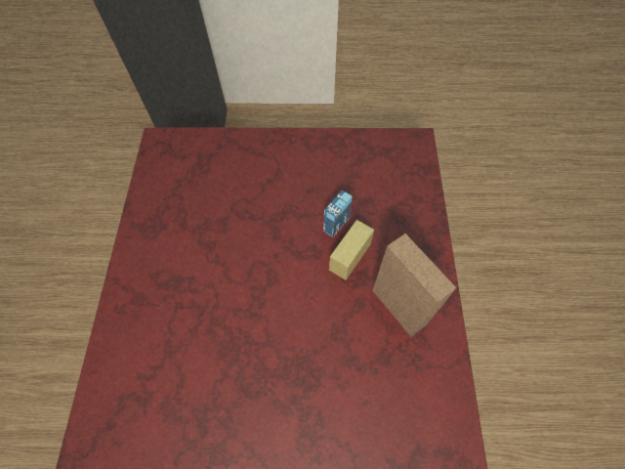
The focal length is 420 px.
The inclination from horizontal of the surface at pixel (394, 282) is 90°.
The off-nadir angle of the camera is 28°.
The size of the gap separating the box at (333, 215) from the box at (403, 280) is 18.1 cm.
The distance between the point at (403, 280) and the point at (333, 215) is 26.6 cm.
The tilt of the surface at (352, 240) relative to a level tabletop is 0°.
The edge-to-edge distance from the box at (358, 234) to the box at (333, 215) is 4.2 cm.
